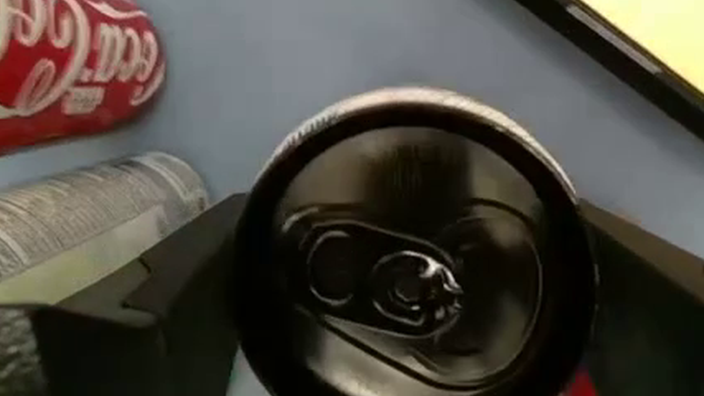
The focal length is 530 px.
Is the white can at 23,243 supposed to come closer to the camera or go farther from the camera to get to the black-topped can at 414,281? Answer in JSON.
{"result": "closer"}
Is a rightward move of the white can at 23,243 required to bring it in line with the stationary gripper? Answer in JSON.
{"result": true}
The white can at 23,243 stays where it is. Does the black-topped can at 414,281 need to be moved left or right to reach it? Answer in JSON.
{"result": "left"}
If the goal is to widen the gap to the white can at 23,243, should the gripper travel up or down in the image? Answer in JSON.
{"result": "up"}
